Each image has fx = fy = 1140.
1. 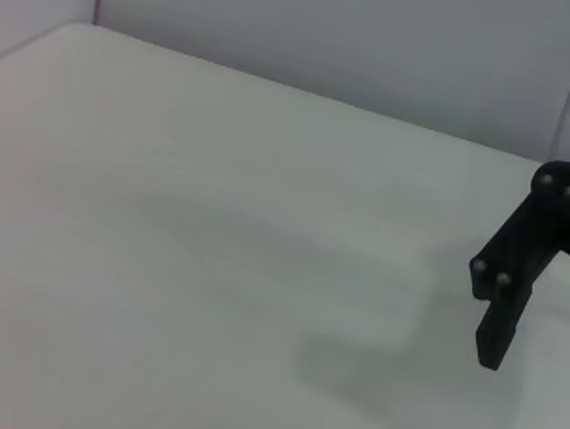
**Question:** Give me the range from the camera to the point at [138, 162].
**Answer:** 29.0 inches

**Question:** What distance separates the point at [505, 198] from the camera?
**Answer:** 32.1 inches

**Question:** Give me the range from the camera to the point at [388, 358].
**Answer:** 23.2 inches

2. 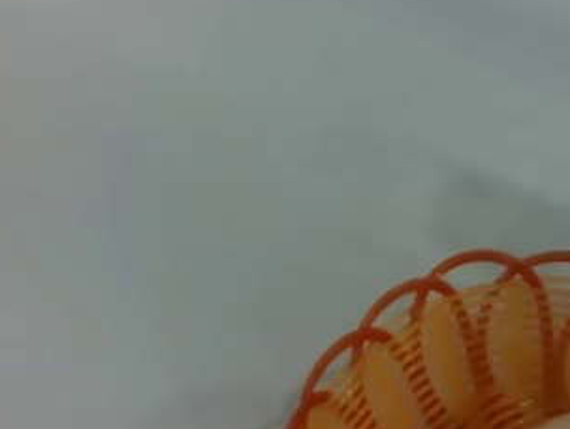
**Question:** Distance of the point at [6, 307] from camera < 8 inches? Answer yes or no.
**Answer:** No

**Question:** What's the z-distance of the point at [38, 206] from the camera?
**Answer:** 16.0 inches

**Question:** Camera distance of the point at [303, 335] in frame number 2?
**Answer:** 15.0 inches

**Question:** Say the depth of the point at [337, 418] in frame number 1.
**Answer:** 20.9 inches

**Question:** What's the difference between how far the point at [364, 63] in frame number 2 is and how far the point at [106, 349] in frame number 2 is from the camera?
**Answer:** 5.9 inches

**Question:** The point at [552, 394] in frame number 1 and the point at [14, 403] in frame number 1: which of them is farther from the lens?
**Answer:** The point at [552, 394] in frame number 1

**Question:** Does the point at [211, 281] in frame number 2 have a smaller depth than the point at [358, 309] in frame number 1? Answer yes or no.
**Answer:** Yes

